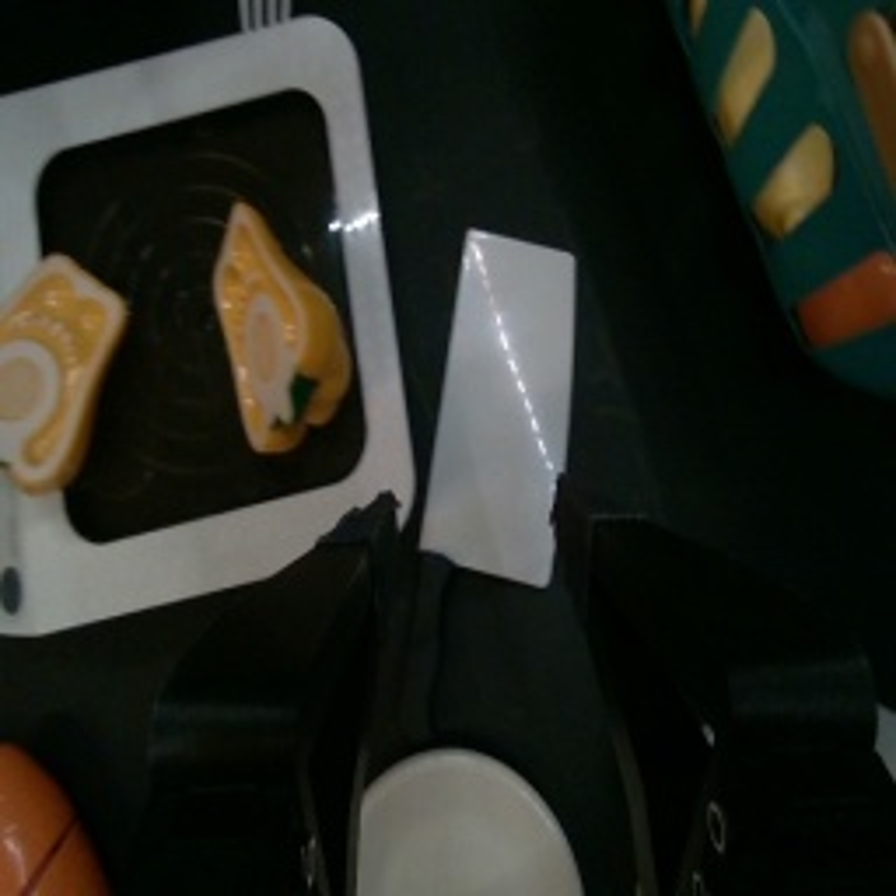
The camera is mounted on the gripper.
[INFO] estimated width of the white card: 2 in
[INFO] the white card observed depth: 8 in
